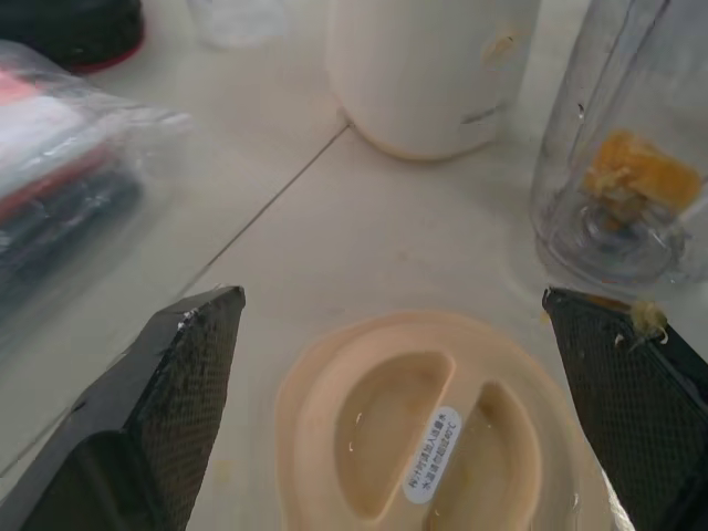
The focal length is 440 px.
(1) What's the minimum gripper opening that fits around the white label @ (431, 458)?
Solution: ~0.012 m
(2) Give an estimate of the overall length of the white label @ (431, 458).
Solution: ~0.038 m
